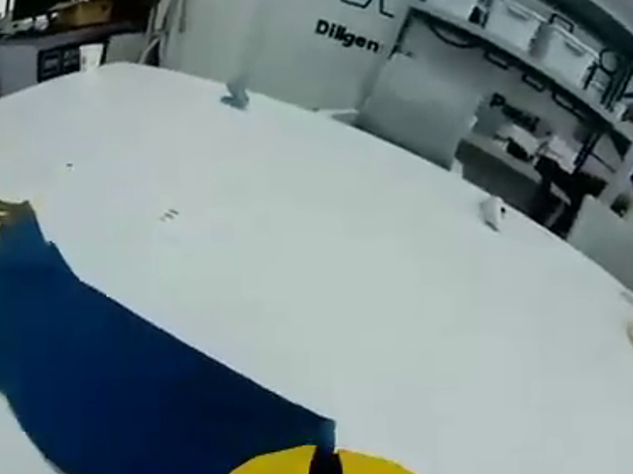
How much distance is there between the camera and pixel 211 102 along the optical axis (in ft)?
2.470

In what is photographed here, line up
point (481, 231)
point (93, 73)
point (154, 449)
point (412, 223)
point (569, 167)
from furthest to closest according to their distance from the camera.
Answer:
point (569, 167) > point (93, 73) > point (481, 231) > point (412, 223) > point (154, 449)

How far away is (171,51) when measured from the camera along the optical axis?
2303 mm

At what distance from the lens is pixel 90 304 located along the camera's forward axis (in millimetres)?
262

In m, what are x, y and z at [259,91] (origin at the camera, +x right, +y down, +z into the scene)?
(-0.418, -1.094, 2.490)

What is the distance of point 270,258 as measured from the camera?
1.268 ft

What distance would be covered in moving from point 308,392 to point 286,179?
34.8cm

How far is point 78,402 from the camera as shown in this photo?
0.192 metres

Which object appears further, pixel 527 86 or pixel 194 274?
pixel 527 86

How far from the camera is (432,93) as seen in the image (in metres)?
1.484

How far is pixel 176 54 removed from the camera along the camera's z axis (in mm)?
2313

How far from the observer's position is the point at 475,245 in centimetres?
57.6

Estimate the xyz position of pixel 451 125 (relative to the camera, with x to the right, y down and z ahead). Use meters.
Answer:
(0.607, -0.521, 1.493)

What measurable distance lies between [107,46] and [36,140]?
81.69 inches

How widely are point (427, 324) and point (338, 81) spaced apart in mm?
2363

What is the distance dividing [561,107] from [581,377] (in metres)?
2.356

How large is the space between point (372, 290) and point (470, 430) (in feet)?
0.610

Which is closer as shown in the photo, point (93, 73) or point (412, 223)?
point (412, 223)

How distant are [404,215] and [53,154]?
1.872ft

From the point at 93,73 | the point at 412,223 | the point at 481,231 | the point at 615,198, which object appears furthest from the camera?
the point at 615,198

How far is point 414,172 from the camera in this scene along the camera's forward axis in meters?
0.749

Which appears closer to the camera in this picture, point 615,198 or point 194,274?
point 194,274

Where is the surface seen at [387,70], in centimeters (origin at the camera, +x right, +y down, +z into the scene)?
(32.5, -78.9, 151.9)
